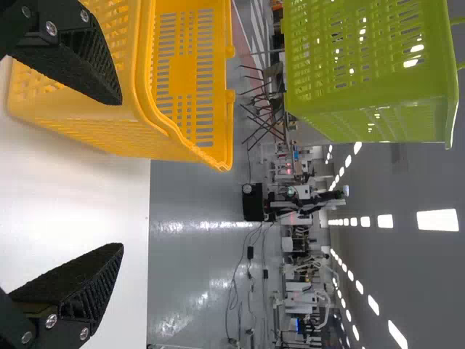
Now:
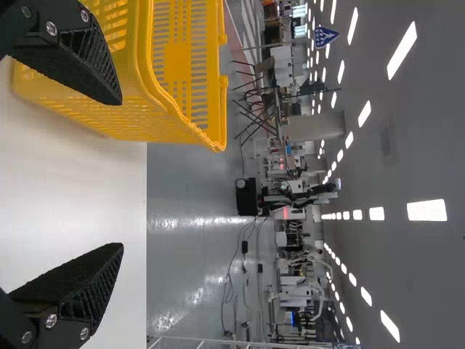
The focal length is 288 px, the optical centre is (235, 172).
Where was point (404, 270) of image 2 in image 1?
[413, 279]
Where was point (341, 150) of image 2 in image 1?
[349, 156]
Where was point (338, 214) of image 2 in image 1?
[346, 220]
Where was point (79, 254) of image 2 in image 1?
hidden
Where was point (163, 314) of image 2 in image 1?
[167, 321]
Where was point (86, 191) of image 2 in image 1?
[85, 211]
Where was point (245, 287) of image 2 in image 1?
[250, 293]
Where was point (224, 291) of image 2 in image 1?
[228, 297]
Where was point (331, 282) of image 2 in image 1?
[338, 289]
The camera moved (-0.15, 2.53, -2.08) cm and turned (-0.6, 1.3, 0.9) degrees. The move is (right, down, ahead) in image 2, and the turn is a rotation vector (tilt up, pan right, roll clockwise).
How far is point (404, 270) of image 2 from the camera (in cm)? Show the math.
Same point in image 1: (413, 279)
Lens distortion: small
With the camera's turn undone = (413, 279) rotated by (0.6, -1.3, -0.9) degrees = (405, 271)
Disparity in x = 405 - 404 = 1 px, too small to triangulate
Depth ≈ 473.0 cm
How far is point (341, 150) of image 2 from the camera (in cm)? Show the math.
Same point in image 1: (349, 156)
Lens distortion: small
With the camera's turn undone = (349, 156) rotated by (0.6, -1.3, -0.9) degrees = (341, 151)
Disparity in y = 151 - 150 = 1 px, too small to triangulate
Depth ≈ 791.4 cm
